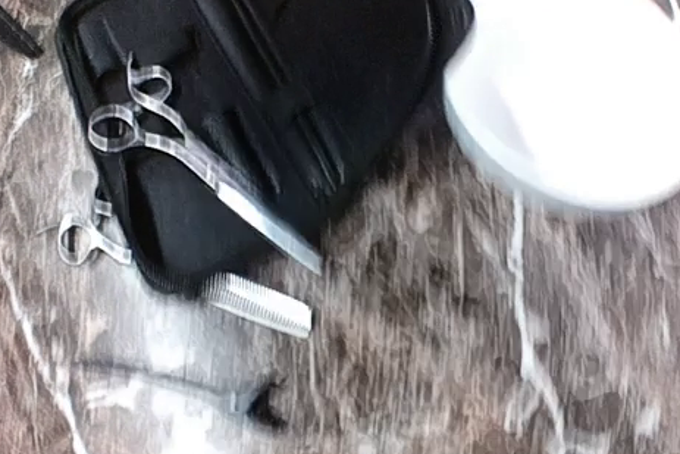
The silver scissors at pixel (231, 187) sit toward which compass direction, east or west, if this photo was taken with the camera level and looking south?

east

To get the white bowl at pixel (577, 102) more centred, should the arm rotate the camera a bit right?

yes

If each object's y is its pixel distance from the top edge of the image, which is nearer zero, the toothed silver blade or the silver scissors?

the silver scissors

